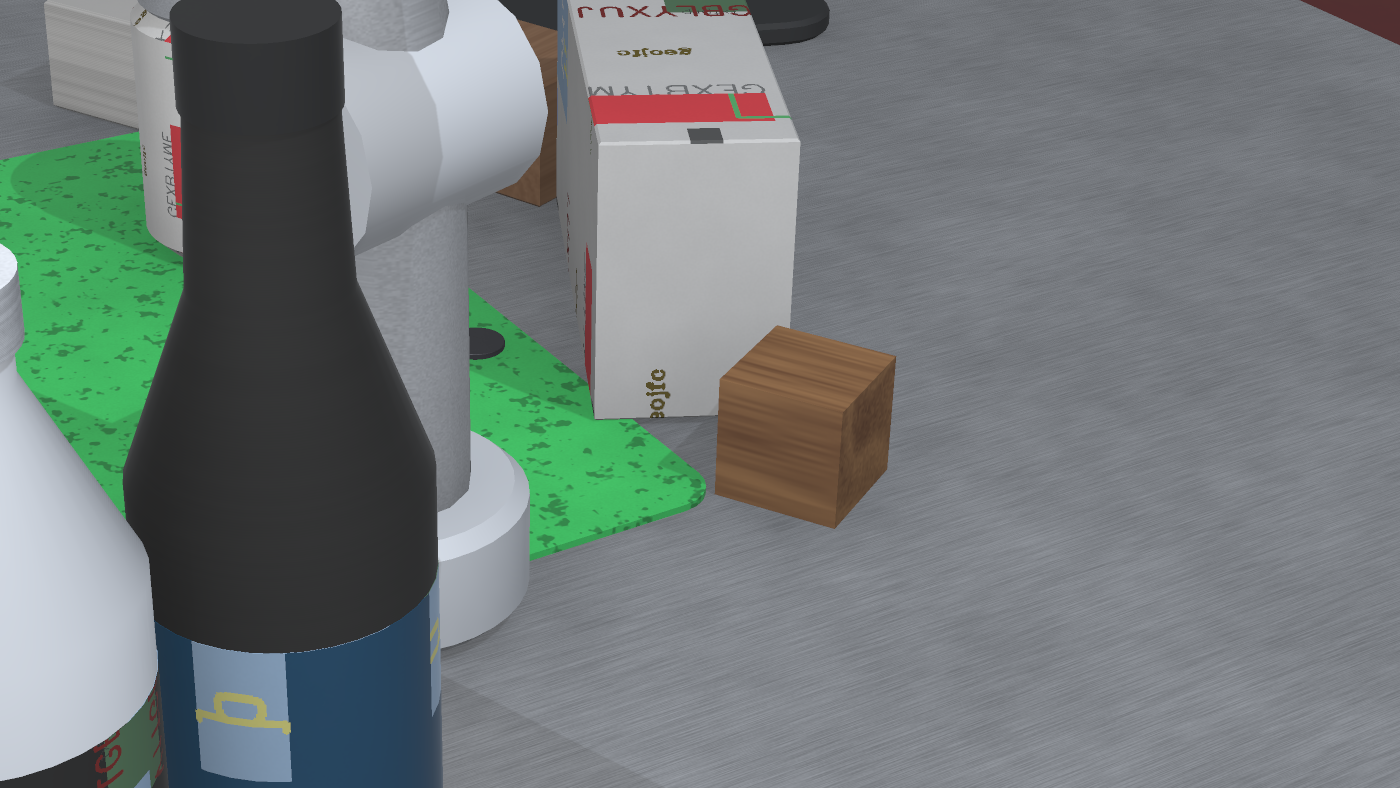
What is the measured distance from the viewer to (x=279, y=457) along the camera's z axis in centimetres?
46.6

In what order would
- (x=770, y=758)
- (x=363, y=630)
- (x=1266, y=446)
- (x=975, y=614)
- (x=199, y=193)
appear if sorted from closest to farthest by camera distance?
(x=199, y=193) → (x=363, y=630) → (x=770, y=758) → (x=975, y=614) → (x=1266, y=446)

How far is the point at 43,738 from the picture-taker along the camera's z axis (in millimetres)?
435

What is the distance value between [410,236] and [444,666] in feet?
0.395

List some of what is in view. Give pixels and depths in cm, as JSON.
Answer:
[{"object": "cube", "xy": [804, 425], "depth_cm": 73.0}]

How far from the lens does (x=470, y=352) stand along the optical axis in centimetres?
81.9

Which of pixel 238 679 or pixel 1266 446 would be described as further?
pixel 1266 446

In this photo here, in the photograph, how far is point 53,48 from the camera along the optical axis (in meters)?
0.978

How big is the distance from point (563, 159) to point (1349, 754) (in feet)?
1.175

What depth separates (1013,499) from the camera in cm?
75.9

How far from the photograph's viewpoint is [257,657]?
18.89 inches

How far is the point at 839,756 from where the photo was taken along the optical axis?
0.647 m

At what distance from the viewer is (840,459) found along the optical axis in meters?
0.730

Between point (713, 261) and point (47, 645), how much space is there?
364 mm

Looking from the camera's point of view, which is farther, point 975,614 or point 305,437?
point 975,614

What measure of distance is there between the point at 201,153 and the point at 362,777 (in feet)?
0.425

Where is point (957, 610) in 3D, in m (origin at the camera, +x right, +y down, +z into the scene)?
(0.071, 0.060, 0.706)

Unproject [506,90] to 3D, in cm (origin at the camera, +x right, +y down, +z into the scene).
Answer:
(-4.8, -7.5, 62.8)
